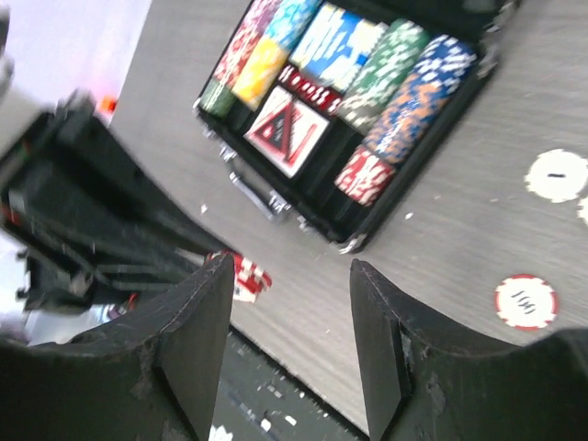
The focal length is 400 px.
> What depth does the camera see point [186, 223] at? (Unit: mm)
Approx. 231 mm
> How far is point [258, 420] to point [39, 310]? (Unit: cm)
Approx. 29 cm
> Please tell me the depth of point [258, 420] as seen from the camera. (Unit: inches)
Approx. 16 in
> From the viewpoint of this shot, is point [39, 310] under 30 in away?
Yes
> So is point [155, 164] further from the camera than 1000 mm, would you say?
No
